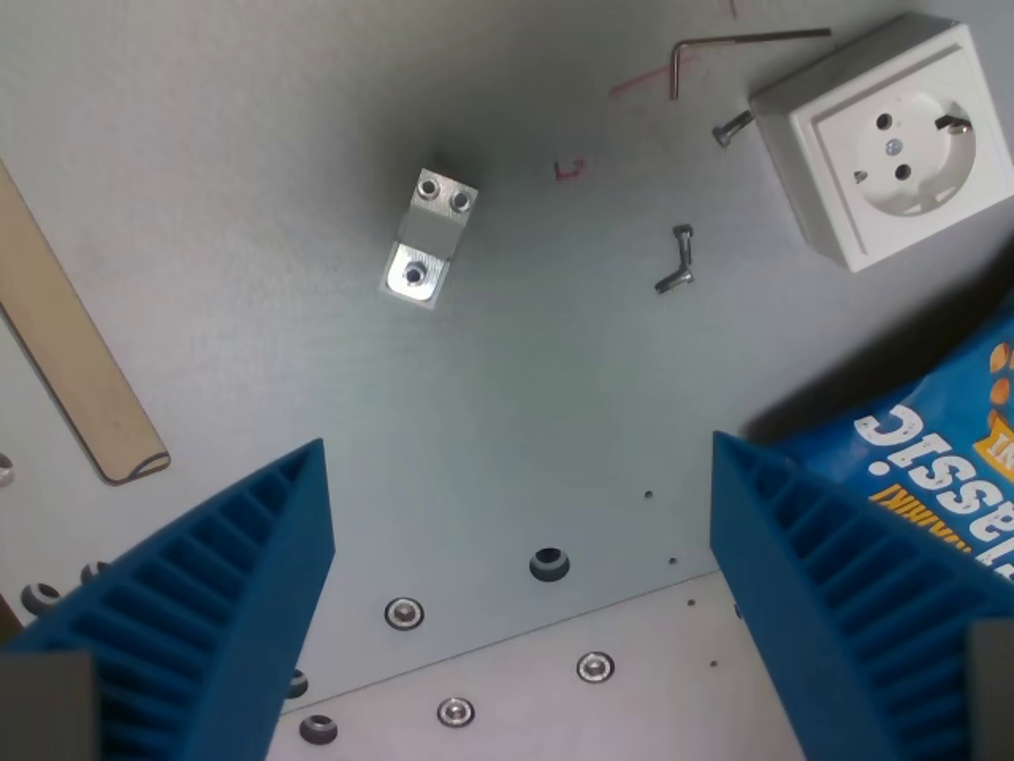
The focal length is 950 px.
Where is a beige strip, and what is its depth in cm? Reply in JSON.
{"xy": [72, 357], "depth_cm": 45.9}
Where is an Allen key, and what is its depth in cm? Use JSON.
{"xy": [737, 40], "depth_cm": 41.4}
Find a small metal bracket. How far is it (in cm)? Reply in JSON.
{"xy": [430, 238], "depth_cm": 41.6}
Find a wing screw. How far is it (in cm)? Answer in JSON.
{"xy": [685, 249], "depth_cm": 45.1}
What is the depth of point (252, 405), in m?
0.478
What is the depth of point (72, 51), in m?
0.404
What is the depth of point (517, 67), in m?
0.414
